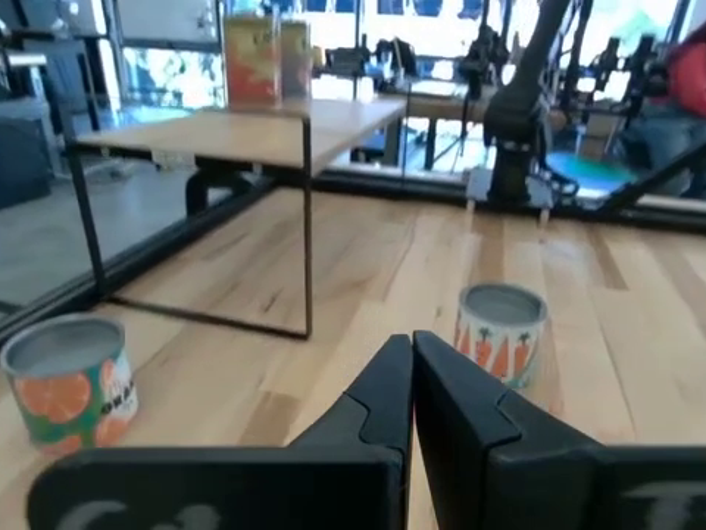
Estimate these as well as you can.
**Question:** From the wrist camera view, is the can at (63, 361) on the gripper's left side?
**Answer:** yep

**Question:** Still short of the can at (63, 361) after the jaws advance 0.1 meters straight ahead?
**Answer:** yep

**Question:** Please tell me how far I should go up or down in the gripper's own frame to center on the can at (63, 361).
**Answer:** 0.098 meters down

